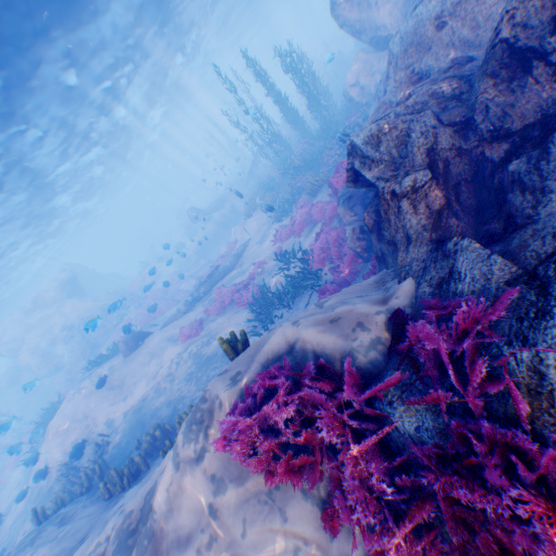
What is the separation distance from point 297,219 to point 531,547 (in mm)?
12577

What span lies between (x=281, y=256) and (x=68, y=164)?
21.2m

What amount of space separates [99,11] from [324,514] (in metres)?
19.4

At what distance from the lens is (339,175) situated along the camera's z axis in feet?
32.9

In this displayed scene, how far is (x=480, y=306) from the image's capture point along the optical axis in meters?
2.54

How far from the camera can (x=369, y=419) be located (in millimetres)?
2977

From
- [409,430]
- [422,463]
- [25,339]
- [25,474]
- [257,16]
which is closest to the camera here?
[422,463]

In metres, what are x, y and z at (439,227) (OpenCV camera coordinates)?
(2.39, -0.75, 4.12)

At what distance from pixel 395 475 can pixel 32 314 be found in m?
36.2

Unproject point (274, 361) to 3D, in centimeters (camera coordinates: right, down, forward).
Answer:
(-4, 121, 401)

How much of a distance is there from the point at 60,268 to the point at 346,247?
4135cm

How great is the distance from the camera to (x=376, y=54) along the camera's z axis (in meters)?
14.5

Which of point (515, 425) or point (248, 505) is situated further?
point (248, 505)

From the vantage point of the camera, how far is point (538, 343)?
7.22 feet

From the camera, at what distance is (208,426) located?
13.2 ft

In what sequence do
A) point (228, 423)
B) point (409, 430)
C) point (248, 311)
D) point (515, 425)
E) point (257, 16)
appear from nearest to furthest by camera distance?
point (515, 425) < point (409, 430) < point (228, 423) < point (248, 311) < point (257, 16)

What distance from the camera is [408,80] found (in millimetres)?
6145

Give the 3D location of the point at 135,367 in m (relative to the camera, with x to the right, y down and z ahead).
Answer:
(-7.14, 4.52, 13.97)

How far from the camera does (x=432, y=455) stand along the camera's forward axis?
238 cm

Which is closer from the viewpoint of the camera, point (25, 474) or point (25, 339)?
point (25, 474)

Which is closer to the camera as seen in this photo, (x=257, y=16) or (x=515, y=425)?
(x=515, y=425)

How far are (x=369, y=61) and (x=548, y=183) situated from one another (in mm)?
15831

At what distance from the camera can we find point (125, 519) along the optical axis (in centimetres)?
460
